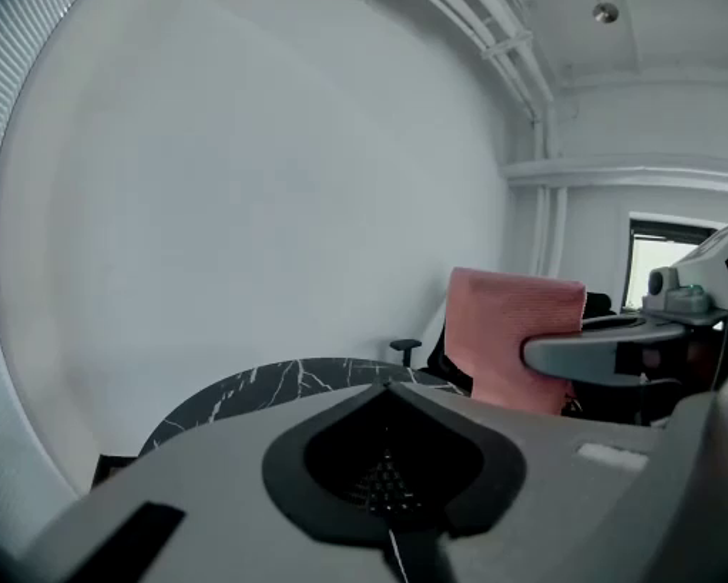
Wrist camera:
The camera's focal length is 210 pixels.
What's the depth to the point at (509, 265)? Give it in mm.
Somewhere near 1794 mm.
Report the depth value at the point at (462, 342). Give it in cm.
Approximately 15.9 cm.
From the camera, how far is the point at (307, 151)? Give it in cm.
Estimated at 79.5 cm.
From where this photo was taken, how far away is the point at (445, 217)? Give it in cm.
Depth: 129.2 cm.
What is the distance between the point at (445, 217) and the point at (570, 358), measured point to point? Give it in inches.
Just about 54.0 in.
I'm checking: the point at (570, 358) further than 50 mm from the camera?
yep
